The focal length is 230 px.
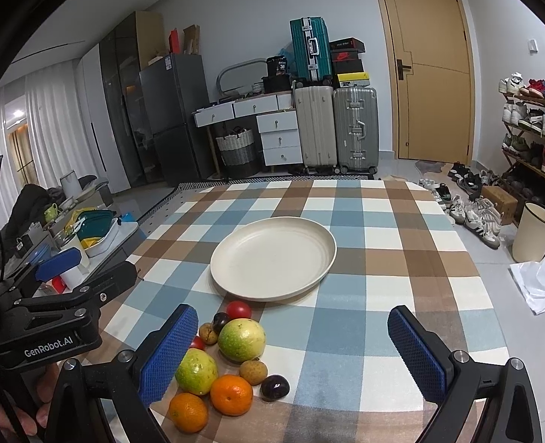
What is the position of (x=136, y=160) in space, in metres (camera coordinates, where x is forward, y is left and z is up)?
(2.963, 2.050, 0.952)

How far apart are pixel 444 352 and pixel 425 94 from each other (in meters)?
2.922

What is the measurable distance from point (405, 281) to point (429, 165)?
253.8 centimetres

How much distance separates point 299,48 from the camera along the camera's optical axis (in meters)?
1.563

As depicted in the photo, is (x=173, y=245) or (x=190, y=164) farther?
(x=190, y=164)

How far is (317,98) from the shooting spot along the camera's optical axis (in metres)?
1.748

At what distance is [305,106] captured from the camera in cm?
181.6

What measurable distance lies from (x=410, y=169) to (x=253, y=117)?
1.715 m

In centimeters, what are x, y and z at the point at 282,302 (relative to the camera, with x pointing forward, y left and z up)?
(30.2, -1.2, -10.9)

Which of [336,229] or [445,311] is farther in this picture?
[336,229]

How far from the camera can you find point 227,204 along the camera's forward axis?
61.4 cm

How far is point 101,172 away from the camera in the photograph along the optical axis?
306.0 centimetres

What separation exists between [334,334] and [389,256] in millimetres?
172

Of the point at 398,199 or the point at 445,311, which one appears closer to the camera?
the point at 445,311

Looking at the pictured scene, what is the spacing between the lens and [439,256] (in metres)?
0.312

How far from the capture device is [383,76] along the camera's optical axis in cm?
196.6

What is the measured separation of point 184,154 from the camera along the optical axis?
7.978 ft
